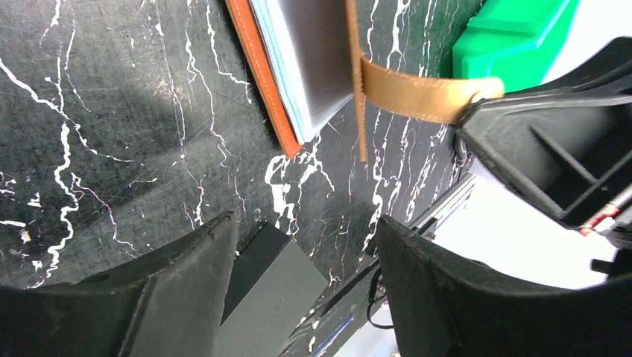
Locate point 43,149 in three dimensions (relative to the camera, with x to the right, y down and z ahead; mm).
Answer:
(-99, -12, 118)

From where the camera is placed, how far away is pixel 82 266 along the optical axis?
147mm

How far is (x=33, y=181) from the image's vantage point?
12.0cm

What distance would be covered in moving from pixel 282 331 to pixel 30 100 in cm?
23.3

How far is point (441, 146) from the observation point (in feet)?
1.520

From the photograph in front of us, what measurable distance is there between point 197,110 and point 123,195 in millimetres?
53

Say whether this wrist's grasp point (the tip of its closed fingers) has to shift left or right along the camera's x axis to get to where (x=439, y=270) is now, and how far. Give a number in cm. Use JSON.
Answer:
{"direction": "right", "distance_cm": 3.5}

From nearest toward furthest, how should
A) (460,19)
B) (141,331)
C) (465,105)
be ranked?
(141,331), (465,105), (460,19)

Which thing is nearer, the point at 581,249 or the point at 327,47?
the point at 327,47

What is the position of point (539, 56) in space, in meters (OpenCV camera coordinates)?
(0.299, -0.163, 0.416)

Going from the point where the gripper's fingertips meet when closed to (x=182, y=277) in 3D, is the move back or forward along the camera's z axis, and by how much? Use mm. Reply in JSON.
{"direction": "back", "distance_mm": 63}

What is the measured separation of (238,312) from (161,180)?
0.341ft

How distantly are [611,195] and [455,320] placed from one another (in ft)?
0.487

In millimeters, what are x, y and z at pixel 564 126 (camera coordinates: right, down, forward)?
(126, -28, 158)

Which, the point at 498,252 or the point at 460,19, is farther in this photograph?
the point at 498,252

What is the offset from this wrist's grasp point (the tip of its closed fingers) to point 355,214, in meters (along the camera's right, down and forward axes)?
(0.051, 0.017, 0.192)

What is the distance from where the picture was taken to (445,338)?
73mm

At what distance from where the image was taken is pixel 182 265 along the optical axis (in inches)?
3.44

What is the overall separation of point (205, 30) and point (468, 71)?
290 millimetres

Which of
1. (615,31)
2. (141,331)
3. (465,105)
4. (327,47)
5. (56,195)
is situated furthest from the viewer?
(615,31)

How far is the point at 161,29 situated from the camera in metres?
0.132

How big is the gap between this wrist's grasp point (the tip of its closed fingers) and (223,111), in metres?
0.073

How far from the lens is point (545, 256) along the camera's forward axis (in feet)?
2.195

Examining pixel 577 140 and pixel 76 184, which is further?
pixel 577 140

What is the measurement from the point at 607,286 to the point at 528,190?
0.149 m

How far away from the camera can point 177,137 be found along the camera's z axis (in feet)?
0.513

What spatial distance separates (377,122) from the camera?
0.295 meters
